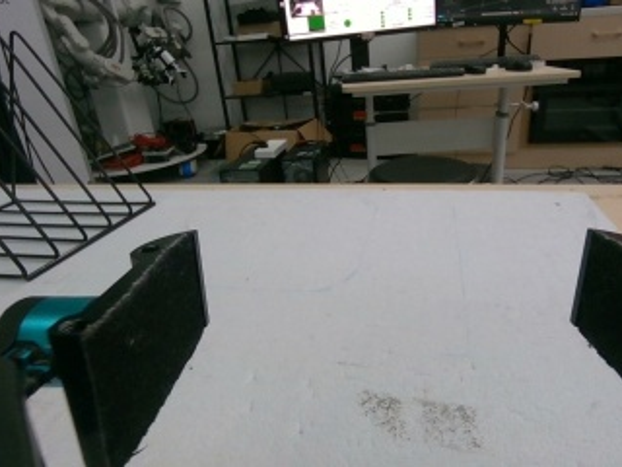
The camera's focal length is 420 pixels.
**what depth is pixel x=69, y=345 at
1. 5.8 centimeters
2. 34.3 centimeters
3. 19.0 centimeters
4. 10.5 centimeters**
1. 5.8 centimeters

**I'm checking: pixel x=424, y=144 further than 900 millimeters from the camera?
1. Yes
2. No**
1. Yes

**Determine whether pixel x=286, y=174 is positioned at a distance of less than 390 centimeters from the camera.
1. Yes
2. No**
1. Yes

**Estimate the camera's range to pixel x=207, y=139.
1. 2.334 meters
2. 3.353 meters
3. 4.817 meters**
2. 3.353 meters

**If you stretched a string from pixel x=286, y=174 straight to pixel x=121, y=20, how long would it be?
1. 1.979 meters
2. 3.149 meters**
1. 1.979 meters

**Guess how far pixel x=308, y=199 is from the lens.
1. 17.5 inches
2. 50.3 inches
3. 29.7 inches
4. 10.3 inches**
1. 17.5 inches

